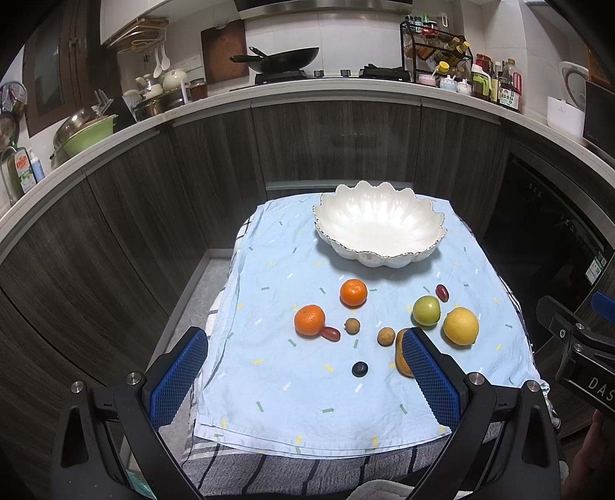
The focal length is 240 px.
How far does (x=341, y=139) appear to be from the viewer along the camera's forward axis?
73.0cm

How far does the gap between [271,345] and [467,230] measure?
1.670 feet

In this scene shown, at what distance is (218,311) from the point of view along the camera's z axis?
1.258 ft

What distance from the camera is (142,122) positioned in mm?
572

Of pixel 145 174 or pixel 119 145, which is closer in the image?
pixel 119 145

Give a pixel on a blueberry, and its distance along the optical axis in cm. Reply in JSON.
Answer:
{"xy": [359, 369], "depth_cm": 28.4}

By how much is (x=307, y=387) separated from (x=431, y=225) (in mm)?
406

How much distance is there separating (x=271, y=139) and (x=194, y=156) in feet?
1.09

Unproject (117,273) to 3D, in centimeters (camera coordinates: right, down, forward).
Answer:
(-59.1, 3.8, 57.2)

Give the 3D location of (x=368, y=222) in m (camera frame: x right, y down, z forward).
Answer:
(0.149, -0.091, 0.539)

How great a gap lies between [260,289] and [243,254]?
0.335 feet

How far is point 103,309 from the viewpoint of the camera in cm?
50.9

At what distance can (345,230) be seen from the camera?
1.710ft

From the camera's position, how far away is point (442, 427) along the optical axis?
20.8cm

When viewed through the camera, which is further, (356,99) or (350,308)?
(356,99)

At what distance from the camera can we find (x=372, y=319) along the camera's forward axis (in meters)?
0.35

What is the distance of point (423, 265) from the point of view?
42.6 cm

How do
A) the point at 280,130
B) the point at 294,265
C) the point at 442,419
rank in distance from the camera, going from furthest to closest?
the point at 280,130
the point at 294,265
the point at 442,419
